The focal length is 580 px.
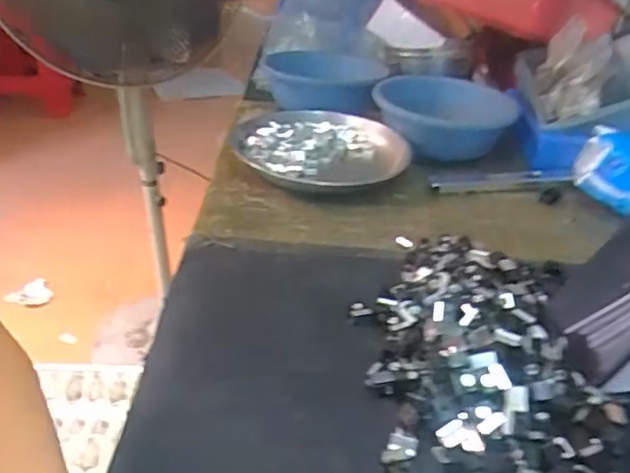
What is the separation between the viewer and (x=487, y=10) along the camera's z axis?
114.9 cm

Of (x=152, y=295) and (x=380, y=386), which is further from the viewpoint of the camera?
(x=152, y=295)

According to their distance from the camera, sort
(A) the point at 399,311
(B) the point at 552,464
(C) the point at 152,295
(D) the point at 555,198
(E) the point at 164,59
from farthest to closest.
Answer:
1. (C) the point at 152,295
2. (E) the point at 164,59
3. (D) the point at 555,198
4. (A) the point at 399,311
5. (B) the point at 552,464

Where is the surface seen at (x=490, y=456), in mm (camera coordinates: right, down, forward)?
(109, 137, 365)

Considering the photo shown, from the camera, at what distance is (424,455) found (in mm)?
374

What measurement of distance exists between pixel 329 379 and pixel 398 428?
6.5cm

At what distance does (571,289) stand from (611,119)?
1.258 ft

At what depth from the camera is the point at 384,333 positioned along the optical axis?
1.576 ft

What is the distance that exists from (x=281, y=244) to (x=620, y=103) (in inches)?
19.59

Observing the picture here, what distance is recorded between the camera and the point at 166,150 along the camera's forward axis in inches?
51.60

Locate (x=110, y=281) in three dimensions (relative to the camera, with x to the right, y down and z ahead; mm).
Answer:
(-592, 129, 1694)

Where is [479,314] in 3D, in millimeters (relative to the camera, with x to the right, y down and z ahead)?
(125, 59, 444)

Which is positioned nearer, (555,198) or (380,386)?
(380,386)

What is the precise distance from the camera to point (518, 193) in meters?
0.749

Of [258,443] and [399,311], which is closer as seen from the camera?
[258,443]

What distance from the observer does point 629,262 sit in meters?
0.433

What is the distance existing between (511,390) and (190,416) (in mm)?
214

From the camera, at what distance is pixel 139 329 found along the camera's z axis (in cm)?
157.4

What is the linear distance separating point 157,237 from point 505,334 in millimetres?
1305

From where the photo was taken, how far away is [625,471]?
0.374 meters

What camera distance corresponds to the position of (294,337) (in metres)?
0.468

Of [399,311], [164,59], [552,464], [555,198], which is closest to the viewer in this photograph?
[552,464]

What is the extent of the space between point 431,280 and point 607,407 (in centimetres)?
16.5
